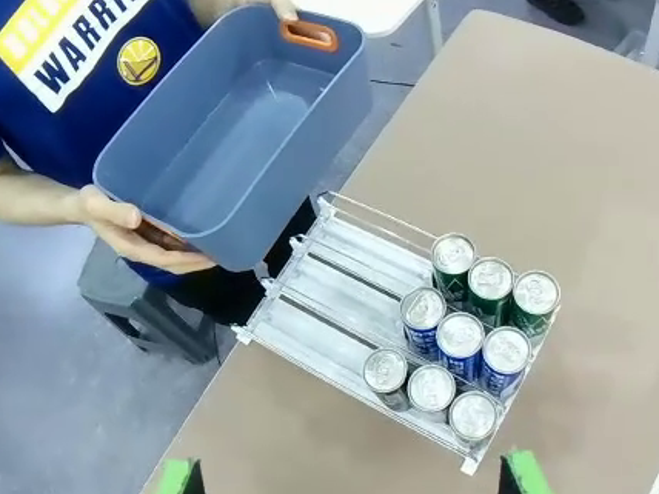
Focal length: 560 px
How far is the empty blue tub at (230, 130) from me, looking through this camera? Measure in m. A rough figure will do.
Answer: about 0.65 m
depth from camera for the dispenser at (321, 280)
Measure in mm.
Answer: about 796 mm
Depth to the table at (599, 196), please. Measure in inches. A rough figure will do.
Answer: about 30 in
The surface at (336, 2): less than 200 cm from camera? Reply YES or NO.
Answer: YES
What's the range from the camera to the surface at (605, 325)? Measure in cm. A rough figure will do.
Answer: about 68 cm
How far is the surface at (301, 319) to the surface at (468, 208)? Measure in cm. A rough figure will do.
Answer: about 29 cm
